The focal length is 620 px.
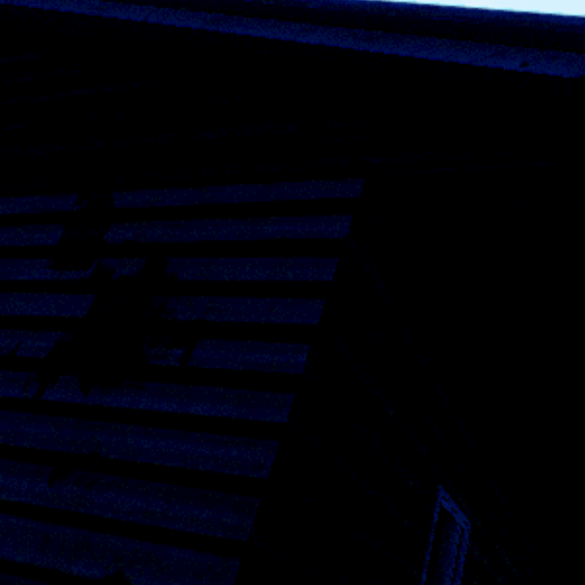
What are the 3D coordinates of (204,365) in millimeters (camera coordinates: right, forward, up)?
(-368, 2877, -336)

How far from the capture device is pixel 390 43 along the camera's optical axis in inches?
108

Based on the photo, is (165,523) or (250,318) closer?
(165,523)

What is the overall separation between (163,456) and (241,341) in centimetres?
58

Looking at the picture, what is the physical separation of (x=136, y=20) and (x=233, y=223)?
1.38 meters

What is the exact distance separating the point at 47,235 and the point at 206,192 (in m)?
1.05

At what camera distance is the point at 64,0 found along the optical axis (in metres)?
4.47

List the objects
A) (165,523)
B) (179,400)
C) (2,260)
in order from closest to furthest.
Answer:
(165,523) → (179,400) → (2,260)

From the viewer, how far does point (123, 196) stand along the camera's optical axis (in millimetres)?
3927

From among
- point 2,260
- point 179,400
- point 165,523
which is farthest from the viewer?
point 2,260

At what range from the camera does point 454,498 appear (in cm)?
449

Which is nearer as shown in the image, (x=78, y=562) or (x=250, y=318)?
(x=78, y=562)

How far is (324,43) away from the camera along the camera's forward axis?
2.96m

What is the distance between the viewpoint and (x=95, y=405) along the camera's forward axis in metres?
3.03

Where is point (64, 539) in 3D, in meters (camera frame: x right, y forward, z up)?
(-0.90, 2.66, -1.01)

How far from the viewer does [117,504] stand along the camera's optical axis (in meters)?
2.64

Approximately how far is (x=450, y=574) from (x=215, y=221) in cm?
335

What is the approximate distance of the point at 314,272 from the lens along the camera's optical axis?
2.91 m

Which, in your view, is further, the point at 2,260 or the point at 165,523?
the point at 2,260

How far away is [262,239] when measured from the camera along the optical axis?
3195mm

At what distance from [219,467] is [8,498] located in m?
1.04

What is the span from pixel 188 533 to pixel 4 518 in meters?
0.94

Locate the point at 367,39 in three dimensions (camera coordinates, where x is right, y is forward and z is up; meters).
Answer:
(0.35, 2.84, 1.10)
